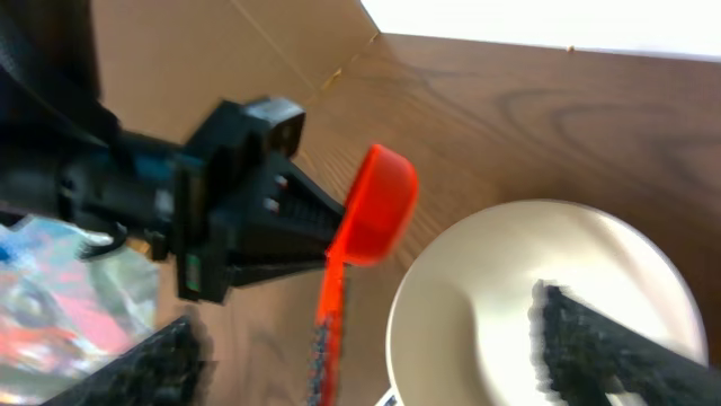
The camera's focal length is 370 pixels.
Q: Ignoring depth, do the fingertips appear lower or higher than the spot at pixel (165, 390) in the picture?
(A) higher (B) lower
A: A
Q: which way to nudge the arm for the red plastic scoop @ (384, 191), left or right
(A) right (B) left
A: A
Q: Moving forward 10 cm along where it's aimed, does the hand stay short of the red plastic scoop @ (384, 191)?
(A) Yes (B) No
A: B
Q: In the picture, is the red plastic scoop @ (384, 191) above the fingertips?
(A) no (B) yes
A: B
